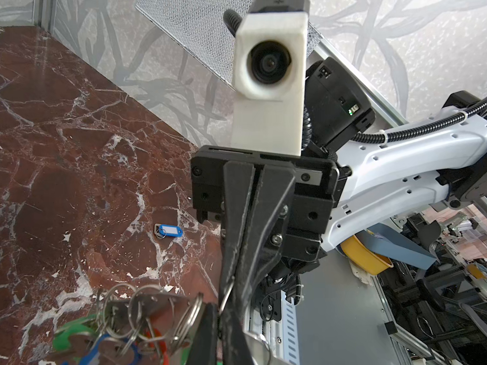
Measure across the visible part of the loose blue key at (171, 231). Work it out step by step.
Real size ~ 5.5 cm
Opposite edges: (153, 230), (182, 232)
Size in the image = sqrt((182 - 153)**2 + (232 - 230)**2) = 29 px
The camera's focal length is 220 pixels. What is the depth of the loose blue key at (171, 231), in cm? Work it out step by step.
Depth = focal length * real size / size in the image = 220 * 5.5 / 29 = 41.7 cm
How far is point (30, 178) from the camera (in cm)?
32.5
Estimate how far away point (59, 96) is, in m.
0.452
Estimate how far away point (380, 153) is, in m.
0.267
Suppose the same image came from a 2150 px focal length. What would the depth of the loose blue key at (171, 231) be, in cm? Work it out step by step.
Depth = focal length * real size / size in the image = 2150 * 5.5 / 29 = 407.8 cm
